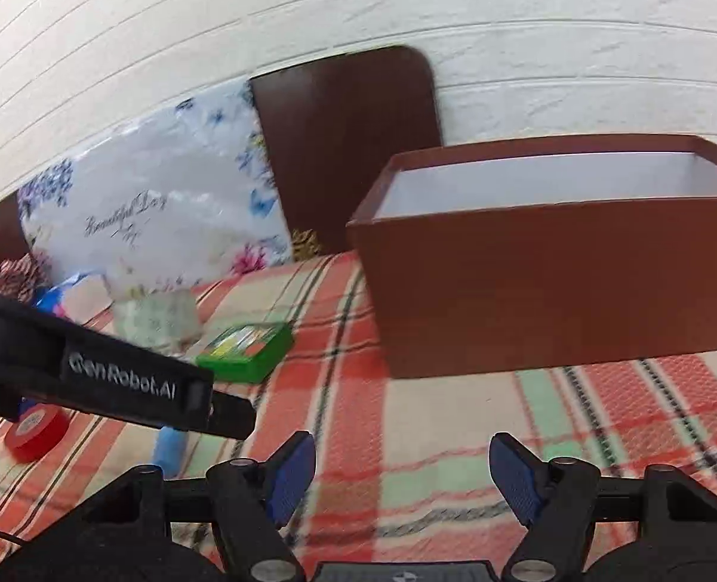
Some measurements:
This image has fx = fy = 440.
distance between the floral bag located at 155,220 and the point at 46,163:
26.8 centimetres
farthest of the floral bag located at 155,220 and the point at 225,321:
The floral bag located at 155,220
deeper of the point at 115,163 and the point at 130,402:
The point at 115,163
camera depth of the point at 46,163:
58.4 centimetres
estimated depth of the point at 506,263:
22.0 centimetres
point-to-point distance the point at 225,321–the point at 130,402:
33.4 centimetres
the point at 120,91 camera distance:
53.1 centimetres
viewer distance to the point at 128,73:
52.0 centimetres
